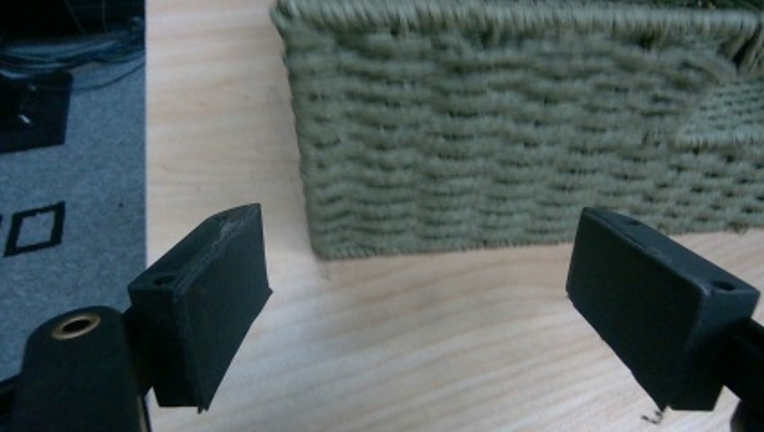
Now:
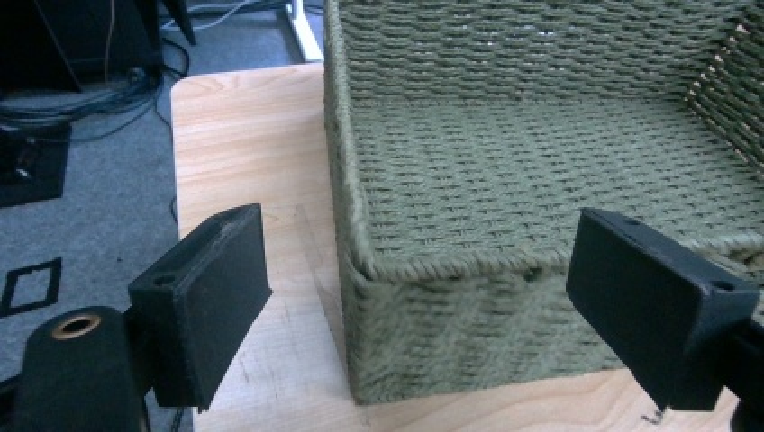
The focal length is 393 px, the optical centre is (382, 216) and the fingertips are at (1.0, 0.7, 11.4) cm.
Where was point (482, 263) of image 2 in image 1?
[420, 9]
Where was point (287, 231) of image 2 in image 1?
[259, 109]
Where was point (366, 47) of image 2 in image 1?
out of view
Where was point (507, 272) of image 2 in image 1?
[452, 29]
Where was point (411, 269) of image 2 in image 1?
[339, 9]
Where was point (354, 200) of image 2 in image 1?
out of view
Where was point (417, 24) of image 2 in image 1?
out of view
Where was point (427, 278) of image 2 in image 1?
[358, 25]
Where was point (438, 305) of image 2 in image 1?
[380, 84]
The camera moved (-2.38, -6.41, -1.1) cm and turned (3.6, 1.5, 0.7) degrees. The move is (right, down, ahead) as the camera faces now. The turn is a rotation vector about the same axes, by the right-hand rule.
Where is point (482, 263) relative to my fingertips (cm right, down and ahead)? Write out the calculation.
Match in image 1: (420, 9)
Lens distortion: small
With the camera's turn undone = (420, 9) rotated by (-3.6, -1.5, -0.7) degrees = (406, 40)
Disparity in y = 40 - 263 = -223 px
Pixels from centre = 40 - 216 = -176 px
Depth = (focal length * move down - pixels from centre * move ahead) / disparity = (393 * (-6.41) - (-176) * (-1.1)) / (-223) = (-2519.13 - 193.6) / (-223) = -2712.73 / (-223) = 12.2 cm
Right of the camera = (x - centre x) * depth / focal length = (482 - 382) * 12.2 / 393 = 3.1 cm
Down from the camera = (y - centre y) * depth / focal length = (263 - 216) * 12.2 / 393 = 1.5 cm
Offset = (right, down, depth) - fingertips = (3.1, 1.5, 12.2) - (1.0, 0.7, 11.4) = (2.1, 0.8, 0.8) cm
Between the fingers? maybe
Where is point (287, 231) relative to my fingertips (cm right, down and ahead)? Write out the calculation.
Match in image 1: (259, 109)
Lens distortion: small
With the camera's turn undone = (259, 109) rotated by (-3.6, -1.5, -0.7) degrees = (248, 136)
Disparity in y = 136 - 231 = -95 px
Pixels from centre = 136 - 216 = -80 px
Depth = (focal length * move down - pixels from centre * move ahead) / disparity = (393 * (-6.41) - (-80) * (-1.1)) / (-95) = (-2519.13 - 88) / (-95) = -2607.13 / (-95) = 27.4 cm
Right of the camera = (x - centre x) * depth / focal length = (287 - 382) * 27.4 / 393 = -6.6 cm
Down from the camera = (y - centre y) * depth / focal length = (231 - 216) * 27.4 / 393 = 1.0 cm
Offset = (right, down, depth) - fingertips = (-6.6, 1.0, 27.4) - (1.0, 0.7, 11.4) = (-7.6, 0.3, 16.0) cm
Between the fingers? no
